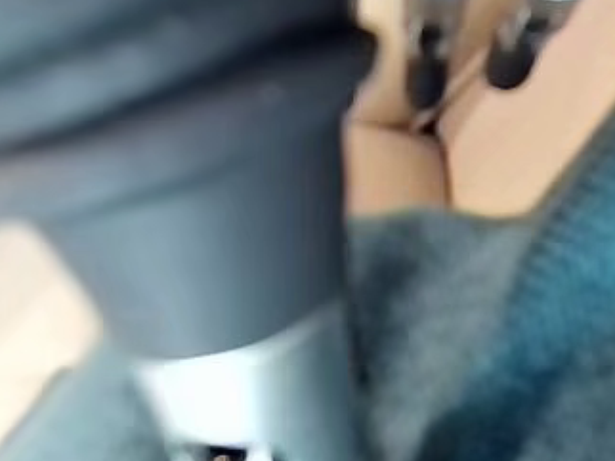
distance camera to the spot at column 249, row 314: 6.8 cm
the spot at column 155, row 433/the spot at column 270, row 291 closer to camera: the spot at column 270, row 291
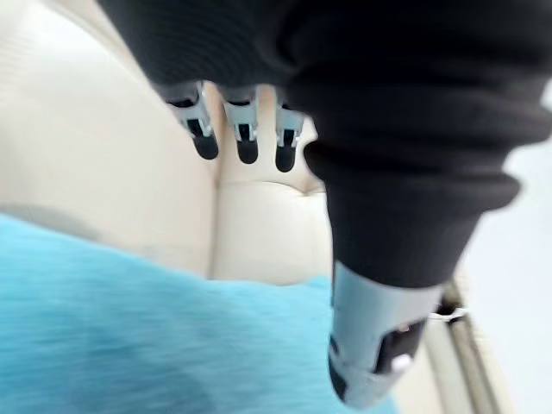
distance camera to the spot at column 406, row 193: 4.9 cm
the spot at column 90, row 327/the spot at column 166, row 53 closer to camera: the spot at column 166, row 53
